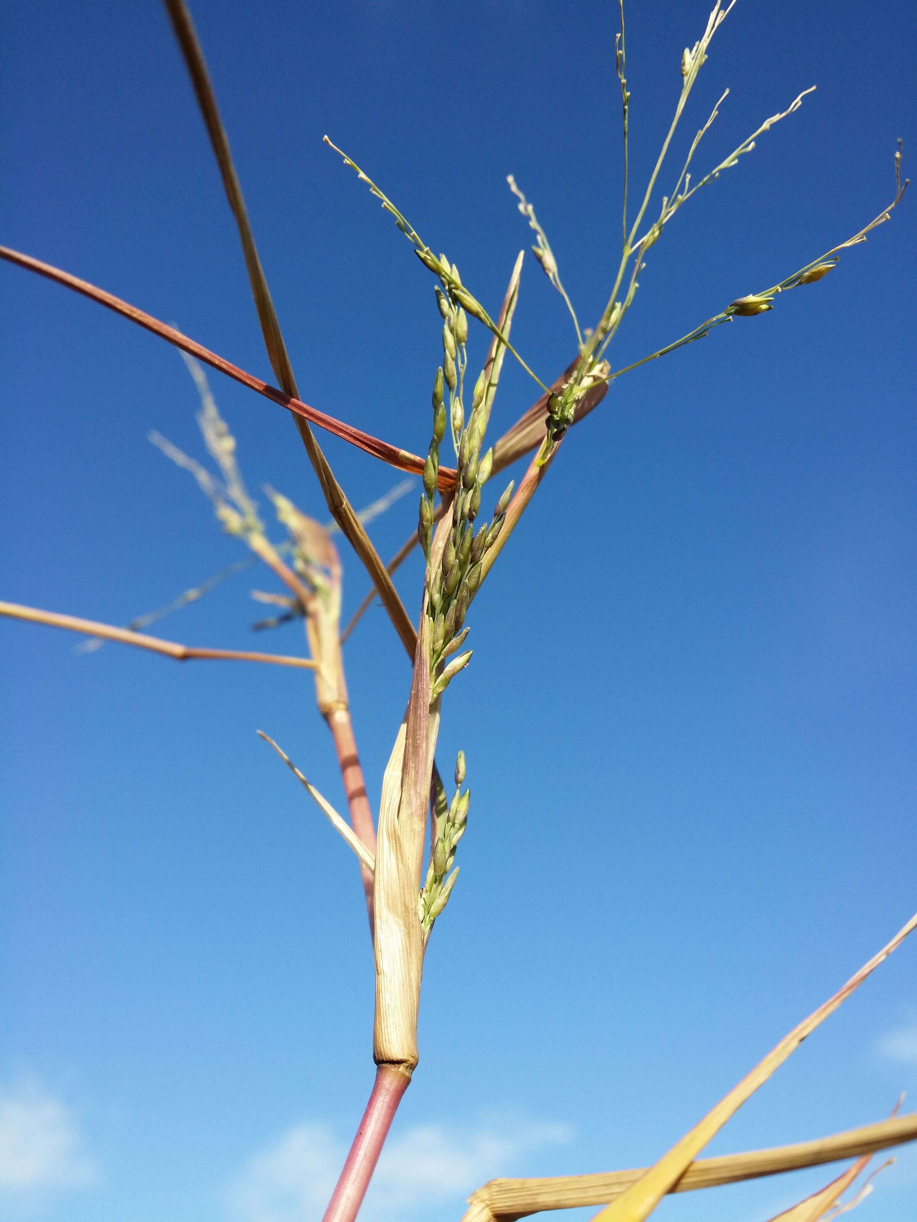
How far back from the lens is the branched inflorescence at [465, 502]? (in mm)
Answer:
90 millimetres
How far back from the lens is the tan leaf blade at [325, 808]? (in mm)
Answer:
99 millimetres
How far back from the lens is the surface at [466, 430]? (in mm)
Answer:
91 millimetres
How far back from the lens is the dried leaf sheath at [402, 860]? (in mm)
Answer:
86 millimetres
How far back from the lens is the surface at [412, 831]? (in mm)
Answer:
87 millimetres
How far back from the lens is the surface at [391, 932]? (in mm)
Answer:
83 millimetres
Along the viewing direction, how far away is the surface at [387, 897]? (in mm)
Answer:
85 millimetres
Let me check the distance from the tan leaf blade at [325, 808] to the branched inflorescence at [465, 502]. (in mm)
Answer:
36 millimetres
